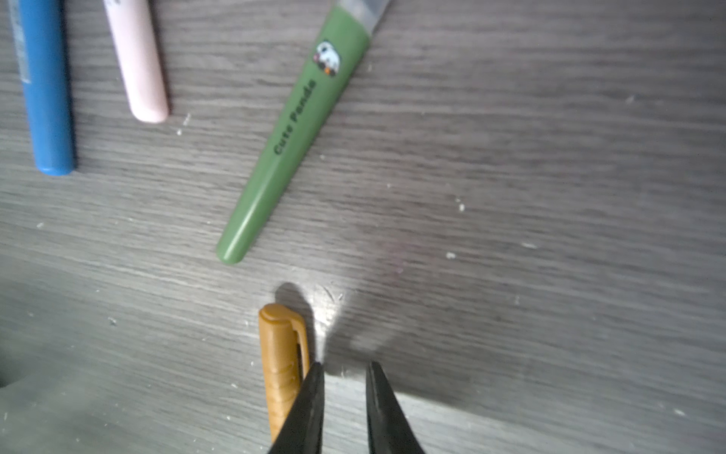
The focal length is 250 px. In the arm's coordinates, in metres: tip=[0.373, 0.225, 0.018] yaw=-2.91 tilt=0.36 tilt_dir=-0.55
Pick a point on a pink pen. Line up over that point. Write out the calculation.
Pink pen: pixel (147, 100)
Going straight down, the gripper lands at: (353, 368)
Offset right in the image ≈ -0.067 m
Offset up in the image ≈ 0.090 m
Image right, in the arm's axes = (cos(yaw), sin(yaw)) = (cos(-2.91), sin(-2.91)) = (-0.973, -0.230)
Image up, in the arm's axes = (-sin(yaw), cos(yaw)) = (0.230, -0.973)
Move = offset right × image right + offset up × image up = -0.067 × (-0.973, -0.230) + 0.090 × (0.230, -0.973) = (0.086, -0.072) m
New position = tip + move = (0.373, 0.225) + (0.086, -0.072) = (0.459, 0.153) m
Distance to move = √(0.086² + (-0.072)²) = 0.112 m
Already lined up (within 0.02 m)? 0.112 ≥ 0.02, so no
